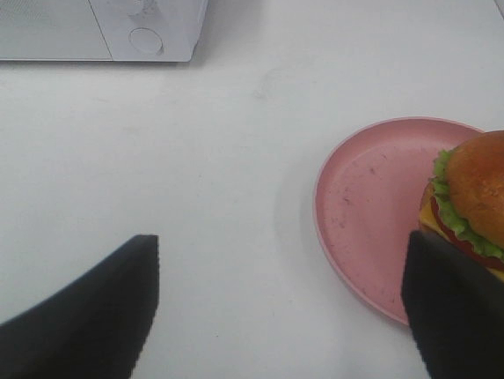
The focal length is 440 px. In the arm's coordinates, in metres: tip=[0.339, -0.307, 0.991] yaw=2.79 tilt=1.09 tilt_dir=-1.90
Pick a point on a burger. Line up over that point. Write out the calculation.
Burger: at (498, 206)
Spot straight below the gripper: below the image
Gap right in the image ≈ 0.129 m
Gap up in the image ≈ 0.093 m
Image right, in the arm's axes = (cos(yaw), sin(yaw)) = (cos(2.79), sin(2.79)) = (-0.939, 0.344)
Image up, in the arm's axes = (-sin(yaw), cos(yaw)) = (-0.344, -0.939)
Move = gap right × image right + gap up × image up = 0.129 × (-0.939, 0.344) + 0.093 × (-0.344, -0.939) = (-0.153, -0.043) m
Goal = tip + move = (0.339, -0.307) + (-0.153, -0.043) = (0.186, -0.350) m
Distance to move = √((-0.153)² + (-0.043)²) = 0.159 m
Lined up already (within 0.02 m)? 0.159 ≥ 0.02, so no
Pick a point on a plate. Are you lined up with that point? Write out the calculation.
Plate: at (369, 203)
Spot straight below the gripper: below the image
Gap right in the image ≈ 0.079 m
Gap up in the image ≈ 0.171 m
Image right, in the arm's axes = (cos(yaw), sin(yaw)) = (cos(2.79), sin(2.79)) = (-0.939, 0.344)
Image up, in the arm's axes = (-sin(yaw), cos(yaw)) = (-0.344, -0.939)
Move = gap right × image right + gap up × image up = 0.079 × (-0.939, 0.344) + 0.171 × (-0.344, -0.939) = (-0.133, -0.133) m
Goal = tip + move = (0.339, -0.307) + (-0.133, -0.133) = (0.206, -0.440) m
Distance to move = √((-0.133)² + (-0.133)²) = 0.188 m
Lined up (within 0.02 m)? 0.188 ≥ 0.02, so no
